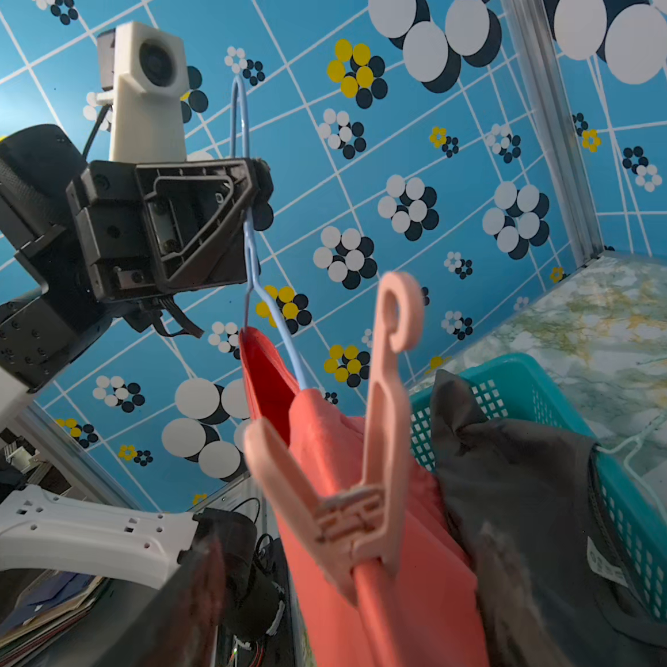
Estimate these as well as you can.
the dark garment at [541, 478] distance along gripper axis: 0.203 metres.
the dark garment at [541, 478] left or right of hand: Right.
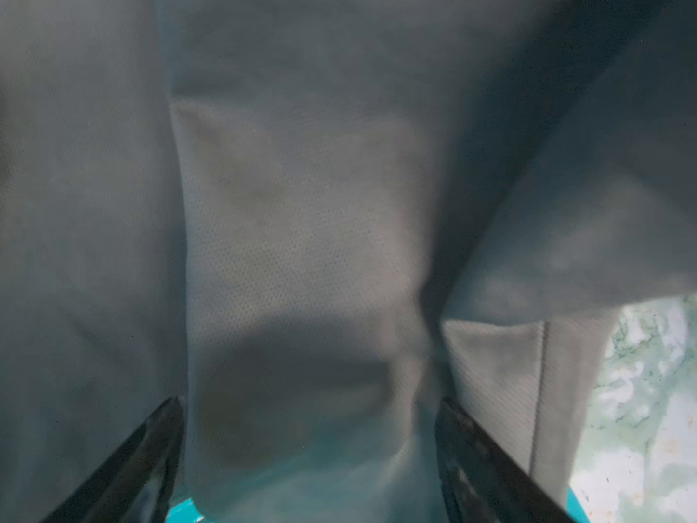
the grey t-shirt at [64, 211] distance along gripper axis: 0.056 metres.
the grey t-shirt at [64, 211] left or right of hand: Left.
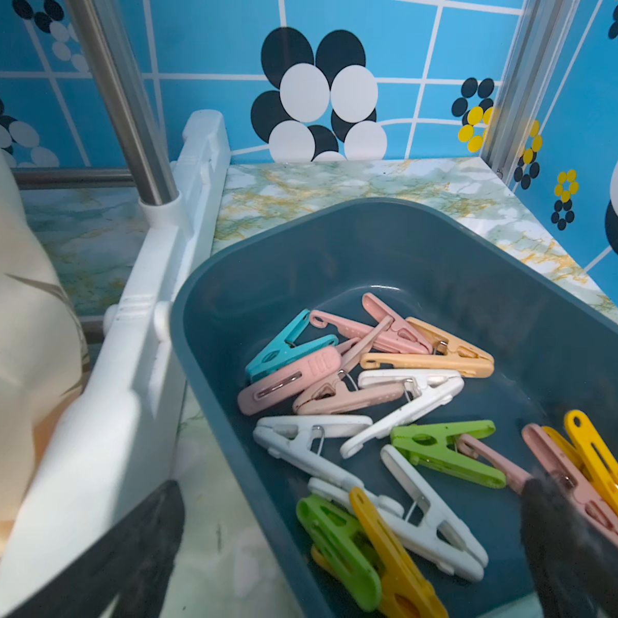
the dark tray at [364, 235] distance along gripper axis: 0.171 metres.
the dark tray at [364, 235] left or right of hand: Right.
